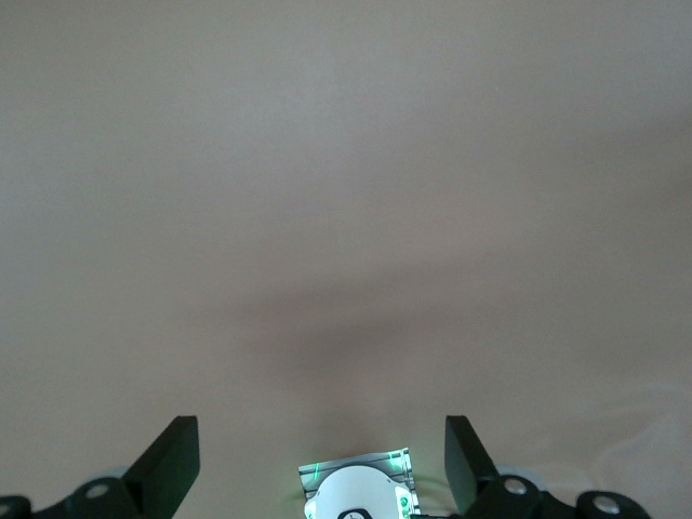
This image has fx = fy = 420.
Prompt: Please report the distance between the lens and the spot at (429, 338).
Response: approx. 679 mm

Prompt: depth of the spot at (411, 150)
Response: approx. 612 mm

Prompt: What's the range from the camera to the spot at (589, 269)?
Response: approx. 662 mm

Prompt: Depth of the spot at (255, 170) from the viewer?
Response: approx. 611 mm

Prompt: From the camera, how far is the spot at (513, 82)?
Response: approx. 595 mm

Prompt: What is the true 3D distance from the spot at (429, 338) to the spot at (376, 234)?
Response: approx. 193 mm

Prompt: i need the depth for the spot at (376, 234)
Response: approx. 638 mm

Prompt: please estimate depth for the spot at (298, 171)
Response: approx. 613 mm

